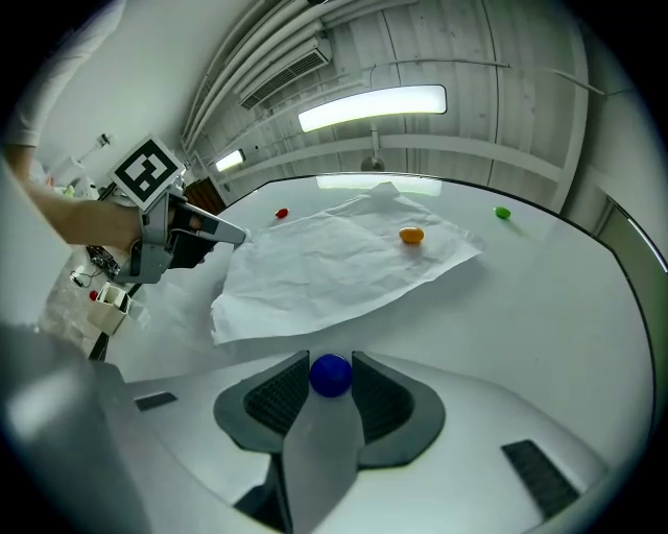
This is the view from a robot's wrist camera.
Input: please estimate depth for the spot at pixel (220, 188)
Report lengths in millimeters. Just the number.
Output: 3138
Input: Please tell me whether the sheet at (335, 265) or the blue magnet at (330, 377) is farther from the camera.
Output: sheet
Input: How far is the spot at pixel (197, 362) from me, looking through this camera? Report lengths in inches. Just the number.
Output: 4.8
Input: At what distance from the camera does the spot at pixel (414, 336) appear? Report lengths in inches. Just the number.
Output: 4.1
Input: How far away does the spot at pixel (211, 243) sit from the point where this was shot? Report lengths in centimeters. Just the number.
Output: 18.2
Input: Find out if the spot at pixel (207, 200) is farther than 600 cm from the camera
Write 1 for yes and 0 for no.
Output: 0
